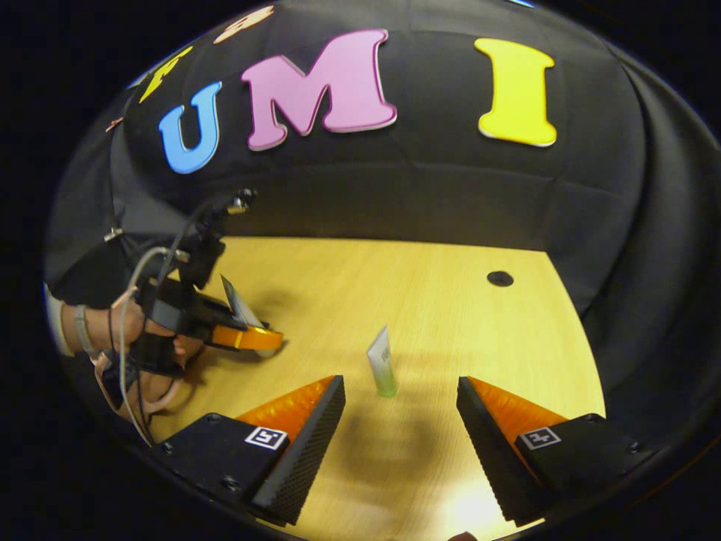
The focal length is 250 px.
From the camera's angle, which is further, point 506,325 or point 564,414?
point 506,325

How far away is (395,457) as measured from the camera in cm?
18.5

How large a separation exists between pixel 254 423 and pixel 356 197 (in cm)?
52.1

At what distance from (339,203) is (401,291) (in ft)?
0.935

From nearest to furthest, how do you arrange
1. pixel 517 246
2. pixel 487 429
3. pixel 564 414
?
1. pixel 487 429
2. pixel 564 414
3. pixel 517 246

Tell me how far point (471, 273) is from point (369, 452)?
399 millimetres

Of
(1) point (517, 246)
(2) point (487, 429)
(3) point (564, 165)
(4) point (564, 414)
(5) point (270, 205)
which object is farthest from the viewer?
(5) point (270, 205)

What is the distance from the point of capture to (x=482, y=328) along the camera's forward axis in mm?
324

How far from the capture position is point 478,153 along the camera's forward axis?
1.198ft

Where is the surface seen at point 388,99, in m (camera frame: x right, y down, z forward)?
(0.036, -0.364, 0.341)

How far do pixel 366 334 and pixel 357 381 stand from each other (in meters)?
0.091

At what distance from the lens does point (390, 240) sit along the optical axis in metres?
0.593

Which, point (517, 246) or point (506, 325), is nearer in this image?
point (506, 325)

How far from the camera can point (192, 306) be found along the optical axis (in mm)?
225

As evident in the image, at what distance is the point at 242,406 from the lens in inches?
10.35

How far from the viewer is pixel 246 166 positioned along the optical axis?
53.4 centimetres

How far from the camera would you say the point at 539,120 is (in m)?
0.266

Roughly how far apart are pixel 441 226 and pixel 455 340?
30.5cm

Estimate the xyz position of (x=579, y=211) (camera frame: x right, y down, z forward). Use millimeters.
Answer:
(468, -156, 347)

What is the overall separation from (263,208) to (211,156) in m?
0.263

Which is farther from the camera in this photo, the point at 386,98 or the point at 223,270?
the point at 223,270

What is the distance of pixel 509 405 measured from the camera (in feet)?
0.282

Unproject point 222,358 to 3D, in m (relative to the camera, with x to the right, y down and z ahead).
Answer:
(-0.251, 0.171, 0.349)
